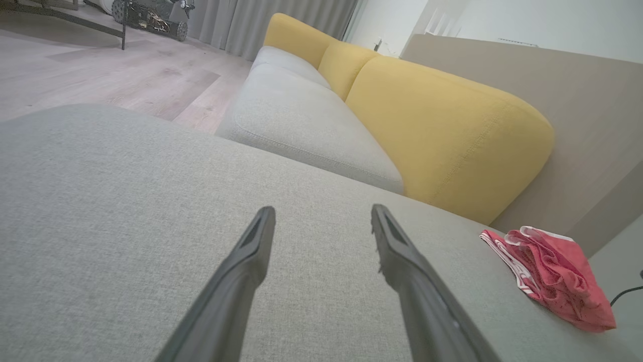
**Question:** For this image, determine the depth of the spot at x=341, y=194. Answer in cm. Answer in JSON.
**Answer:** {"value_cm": 41.0}

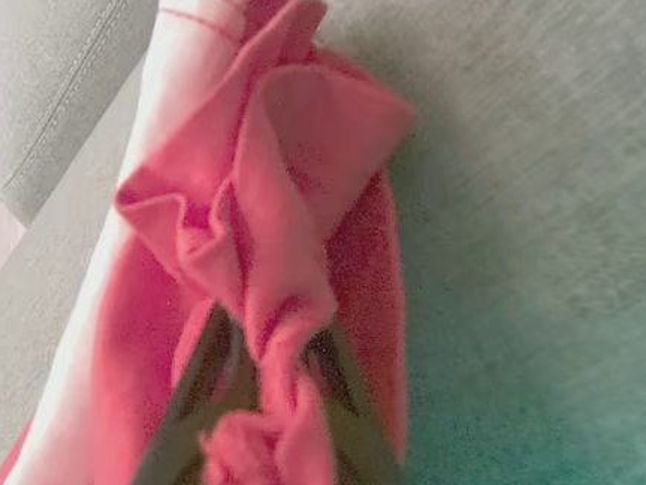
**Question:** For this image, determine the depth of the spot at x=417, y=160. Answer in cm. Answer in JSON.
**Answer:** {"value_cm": 13.1}

